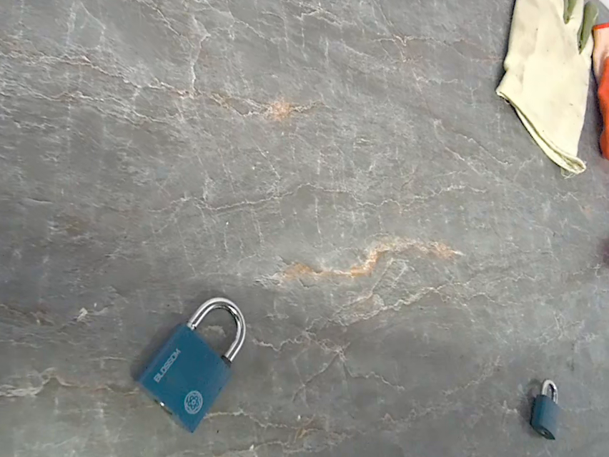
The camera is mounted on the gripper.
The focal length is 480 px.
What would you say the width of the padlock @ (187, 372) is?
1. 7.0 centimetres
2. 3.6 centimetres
2.
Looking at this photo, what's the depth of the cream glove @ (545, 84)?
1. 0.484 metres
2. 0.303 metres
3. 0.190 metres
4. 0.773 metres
1.
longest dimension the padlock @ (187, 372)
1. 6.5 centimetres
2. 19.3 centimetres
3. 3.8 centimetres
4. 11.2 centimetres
1.
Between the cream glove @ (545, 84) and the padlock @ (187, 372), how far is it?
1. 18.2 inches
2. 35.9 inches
1.
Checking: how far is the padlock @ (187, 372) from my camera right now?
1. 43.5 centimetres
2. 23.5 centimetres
2.
